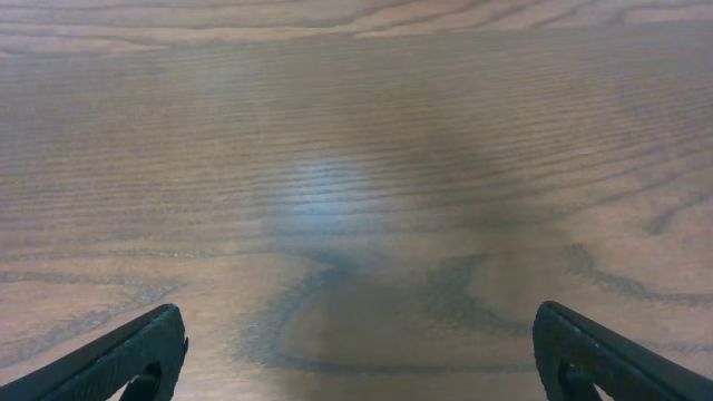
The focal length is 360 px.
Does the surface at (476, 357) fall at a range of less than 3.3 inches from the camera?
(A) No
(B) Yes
A

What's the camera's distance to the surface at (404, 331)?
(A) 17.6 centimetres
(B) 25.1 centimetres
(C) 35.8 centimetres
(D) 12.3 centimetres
A

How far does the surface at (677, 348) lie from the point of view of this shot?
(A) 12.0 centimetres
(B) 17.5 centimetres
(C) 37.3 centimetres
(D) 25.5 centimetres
B

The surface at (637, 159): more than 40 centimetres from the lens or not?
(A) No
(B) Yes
A

